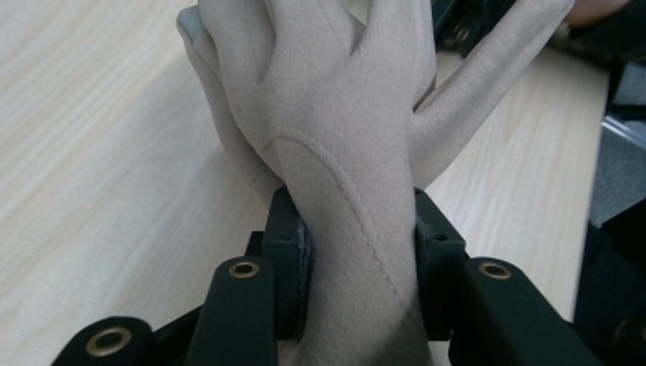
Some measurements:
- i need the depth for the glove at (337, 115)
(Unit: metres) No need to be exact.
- About 0.09 metres.
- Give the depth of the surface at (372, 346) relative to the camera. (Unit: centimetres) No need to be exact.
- About 8 centimetres.
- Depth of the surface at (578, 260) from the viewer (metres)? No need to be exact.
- About 0.23 metres.
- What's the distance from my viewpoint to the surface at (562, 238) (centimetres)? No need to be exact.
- About 23 centimetres.
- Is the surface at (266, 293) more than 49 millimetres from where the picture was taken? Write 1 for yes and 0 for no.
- 1
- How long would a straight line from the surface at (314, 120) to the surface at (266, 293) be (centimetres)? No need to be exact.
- About 4 centimetres.
